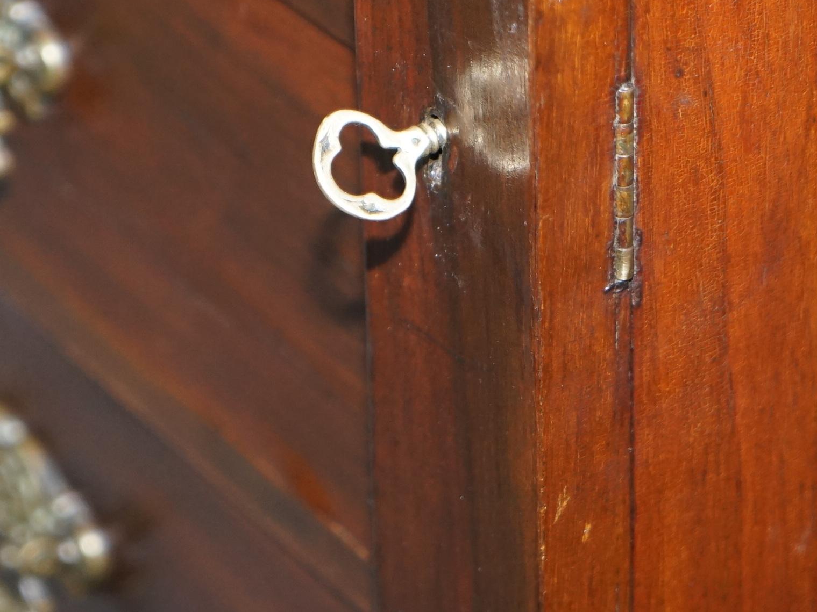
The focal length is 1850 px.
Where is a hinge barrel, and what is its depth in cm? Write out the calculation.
Position in the image: (623, 186)
Edge pixels: (623, 283), (625, 82)
Size in pixels = √((625 − 623)² + (283 − 82)²) = 201 px
Actual size ≈ 5.0 cm
Depth = focal length × actual size ÷ size in pixels = 1850 × 5.0 ÷ 201 = 46.0 cm
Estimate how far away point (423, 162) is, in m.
0.475
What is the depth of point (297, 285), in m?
0.562
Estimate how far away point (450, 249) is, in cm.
47.6
